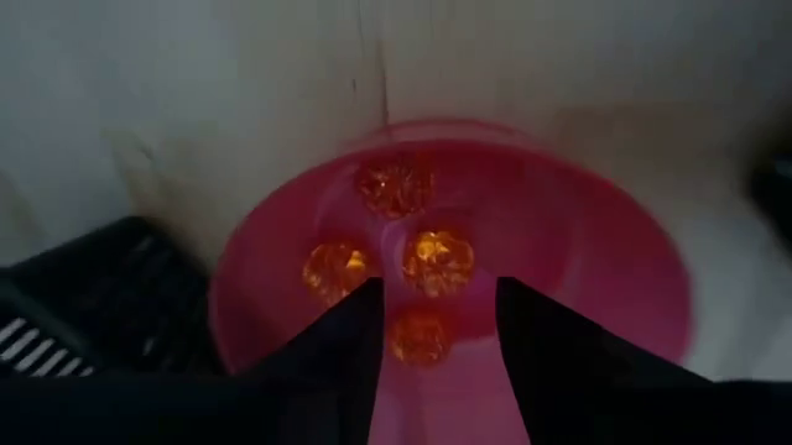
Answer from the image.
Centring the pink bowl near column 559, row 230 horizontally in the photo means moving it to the left.
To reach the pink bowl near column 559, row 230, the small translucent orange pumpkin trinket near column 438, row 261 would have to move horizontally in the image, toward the right.
